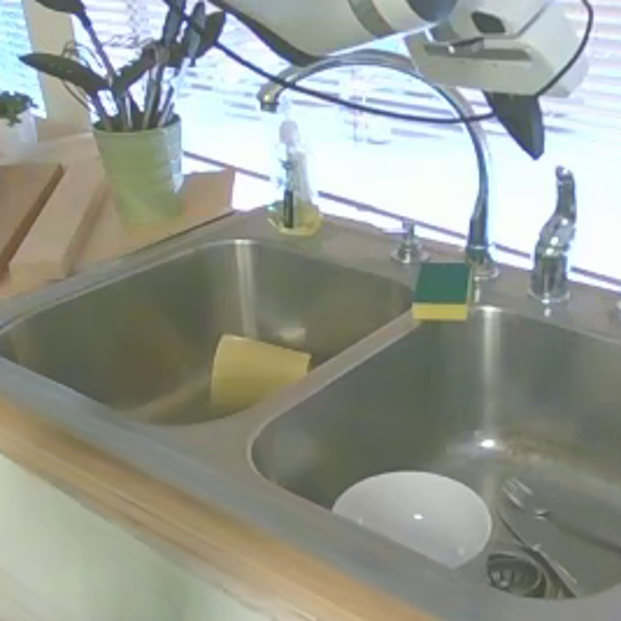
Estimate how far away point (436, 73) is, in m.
0.914
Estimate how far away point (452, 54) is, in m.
0.874
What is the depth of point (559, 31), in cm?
77.9
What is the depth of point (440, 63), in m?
0.895
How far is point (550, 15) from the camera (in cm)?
77.9
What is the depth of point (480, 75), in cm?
86.5
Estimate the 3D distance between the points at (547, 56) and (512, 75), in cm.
6.2
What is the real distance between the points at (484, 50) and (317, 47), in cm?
17.1
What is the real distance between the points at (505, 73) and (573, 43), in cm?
7.4
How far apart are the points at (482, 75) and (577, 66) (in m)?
0.104
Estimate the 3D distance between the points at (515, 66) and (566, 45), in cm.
5.4
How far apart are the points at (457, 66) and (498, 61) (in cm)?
6.3
